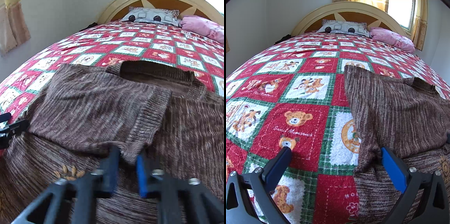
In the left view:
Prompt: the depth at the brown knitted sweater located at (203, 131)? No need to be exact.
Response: 12 cm

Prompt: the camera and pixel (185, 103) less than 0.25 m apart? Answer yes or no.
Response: yes

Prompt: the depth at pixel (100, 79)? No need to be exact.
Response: 21 cm

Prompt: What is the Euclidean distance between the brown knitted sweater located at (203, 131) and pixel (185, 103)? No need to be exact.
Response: 5 cm

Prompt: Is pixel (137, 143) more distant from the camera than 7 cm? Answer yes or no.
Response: yes

